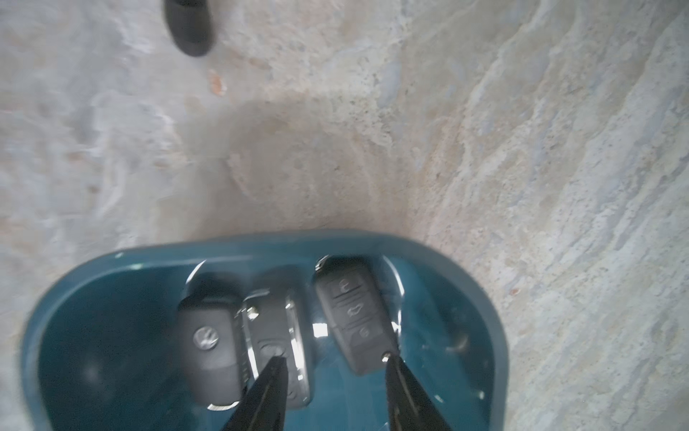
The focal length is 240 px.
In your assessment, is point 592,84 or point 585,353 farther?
point 585,353

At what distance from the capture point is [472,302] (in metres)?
0.078

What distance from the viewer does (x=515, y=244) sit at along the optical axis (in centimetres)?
14.4

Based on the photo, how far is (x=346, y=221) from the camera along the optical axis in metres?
0.140

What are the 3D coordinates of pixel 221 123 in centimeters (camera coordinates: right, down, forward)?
(-6.0, -5.2, 12.9)

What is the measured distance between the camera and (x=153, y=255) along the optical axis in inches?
2.94

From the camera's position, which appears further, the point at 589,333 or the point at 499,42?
the point at 589,333

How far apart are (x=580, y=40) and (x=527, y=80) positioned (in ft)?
0.097

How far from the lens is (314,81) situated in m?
0.125

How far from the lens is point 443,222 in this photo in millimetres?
141

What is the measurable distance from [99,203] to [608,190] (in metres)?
0.290

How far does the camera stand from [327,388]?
0.161 m

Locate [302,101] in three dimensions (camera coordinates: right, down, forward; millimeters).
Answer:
(-17, -62, 127)

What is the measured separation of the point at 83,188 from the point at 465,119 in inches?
8.39

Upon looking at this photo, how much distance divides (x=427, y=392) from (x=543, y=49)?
18.1 cm

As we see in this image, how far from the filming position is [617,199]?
0.458ft

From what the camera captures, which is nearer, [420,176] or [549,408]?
[420,176]

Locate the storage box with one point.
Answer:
(261, 242)
